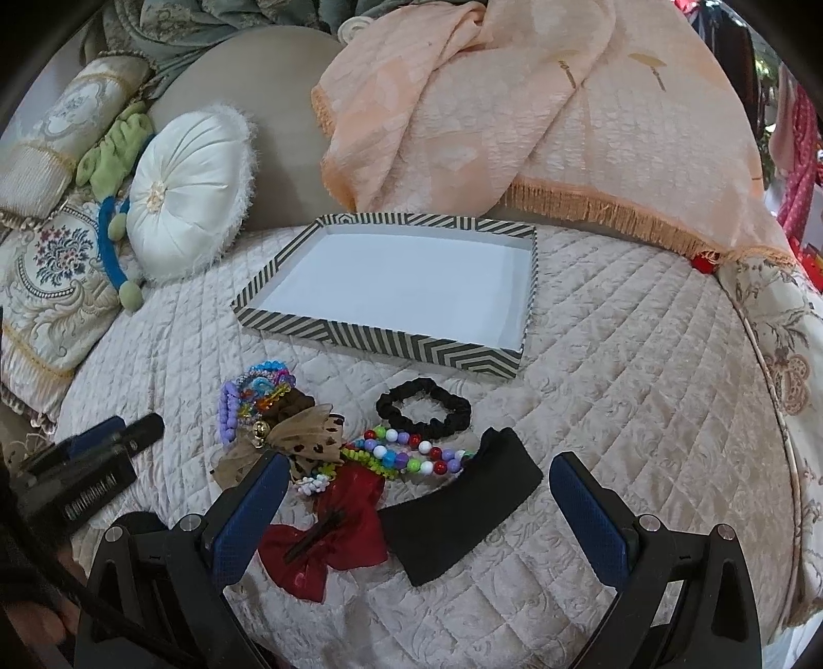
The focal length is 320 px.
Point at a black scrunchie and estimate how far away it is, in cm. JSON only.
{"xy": [458, 407], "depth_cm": 24.2}
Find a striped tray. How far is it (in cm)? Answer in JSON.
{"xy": [375, 340], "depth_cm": 28.2}
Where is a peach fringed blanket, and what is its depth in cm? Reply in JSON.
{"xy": [458, 98], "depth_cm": 34.0}
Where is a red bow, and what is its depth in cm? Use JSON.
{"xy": [355, 542], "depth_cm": 16.1}
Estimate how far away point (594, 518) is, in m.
0.071
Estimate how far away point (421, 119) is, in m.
0.375
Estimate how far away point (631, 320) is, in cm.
29.1
